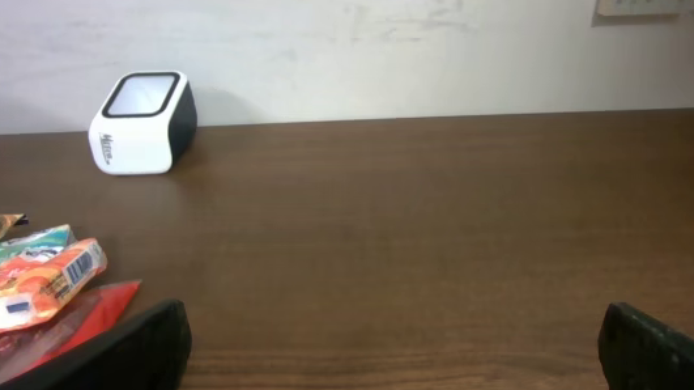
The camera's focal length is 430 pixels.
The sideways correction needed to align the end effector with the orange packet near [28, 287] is 216 mm to the left.
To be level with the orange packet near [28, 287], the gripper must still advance 123 mm.
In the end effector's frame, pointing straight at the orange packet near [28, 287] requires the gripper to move down.
